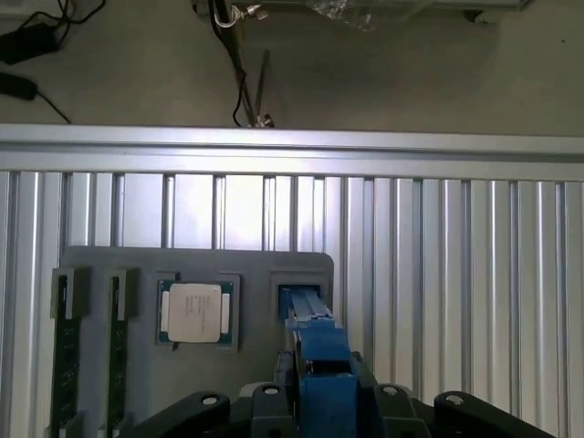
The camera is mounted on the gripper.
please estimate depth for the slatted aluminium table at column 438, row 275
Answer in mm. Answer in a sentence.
The range from the camera to the slatted aluminium table at column 438, row 275 is 289 mm.
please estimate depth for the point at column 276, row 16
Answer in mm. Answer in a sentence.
The range from the camera to the point at column 276, row 16 is 1145 mm.
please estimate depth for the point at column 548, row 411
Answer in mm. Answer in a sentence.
The range from the camera to the point at column 548, row 411 is 287 mm.
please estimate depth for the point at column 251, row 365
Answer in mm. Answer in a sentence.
The range from the camera to the point at column 251, row 365 is 269 mm.
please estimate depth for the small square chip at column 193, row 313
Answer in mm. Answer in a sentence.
The range from the camera to the small square chip at column 193, row 313 is 255 mm.
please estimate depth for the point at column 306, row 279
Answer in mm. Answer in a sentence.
The range from the camera to the point at column 306, row 279 is 245 mm.
